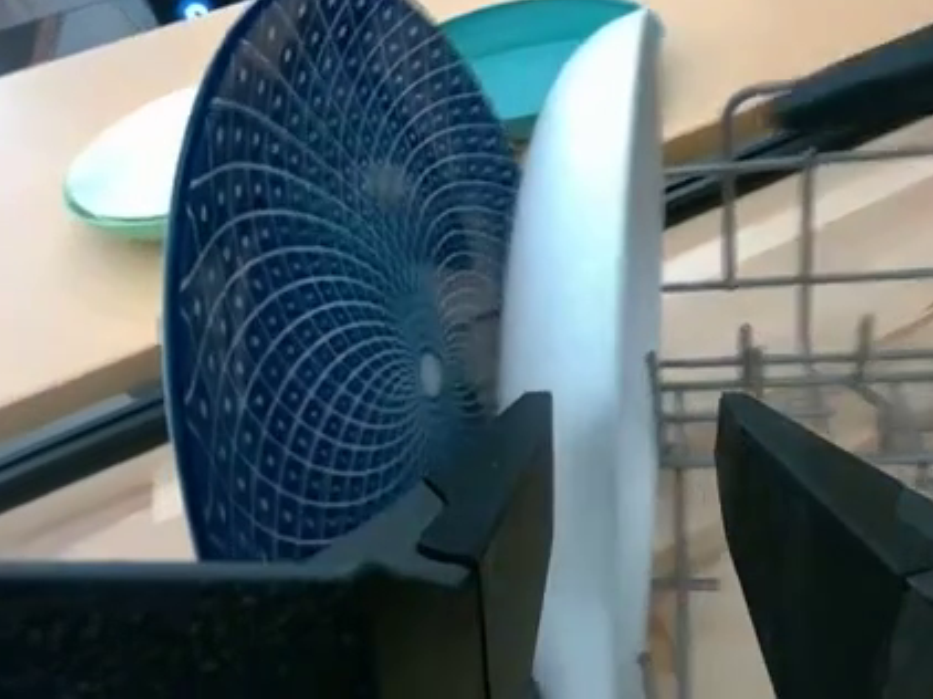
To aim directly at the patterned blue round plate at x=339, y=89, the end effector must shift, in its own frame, up.
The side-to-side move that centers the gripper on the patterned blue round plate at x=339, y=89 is 5.7 centimetres to the left.
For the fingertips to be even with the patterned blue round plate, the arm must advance 6.7 centimetres.
